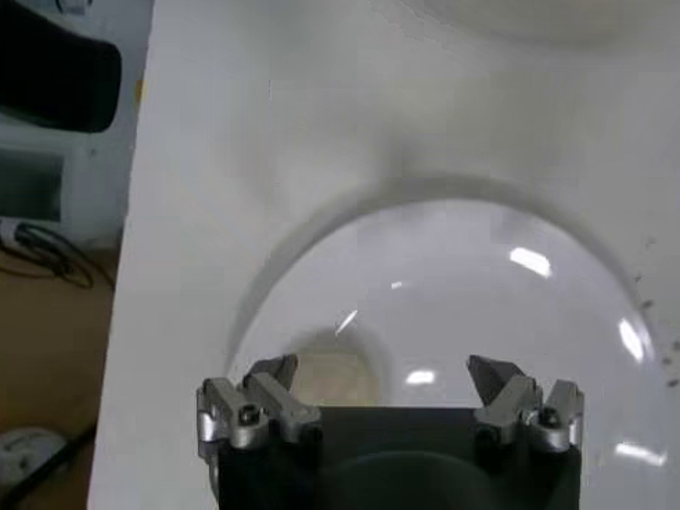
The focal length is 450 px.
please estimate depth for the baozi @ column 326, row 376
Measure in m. Approximately 0.331 meters.
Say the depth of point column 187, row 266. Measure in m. Looks like 0.339 meters.
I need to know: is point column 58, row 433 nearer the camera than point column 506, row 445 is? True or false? false
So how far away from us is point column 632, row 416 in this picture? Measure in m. I'd estimate 0.332 meters.
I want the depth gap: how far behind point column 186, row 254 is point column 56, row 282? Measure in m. 0.689 meters behind.
